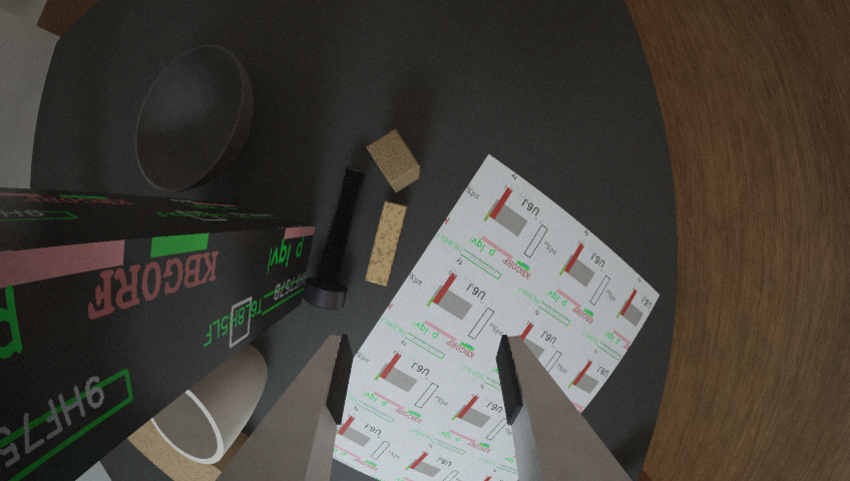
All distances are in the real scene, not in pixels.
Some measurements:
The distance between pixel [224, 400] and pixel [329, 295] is 0.101 metres.
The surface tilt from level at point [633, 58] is 0°.
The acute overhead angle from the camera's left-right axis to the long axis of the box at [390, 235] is 75°.
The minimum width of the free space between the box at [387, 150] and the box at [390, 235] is 0.008 metres.
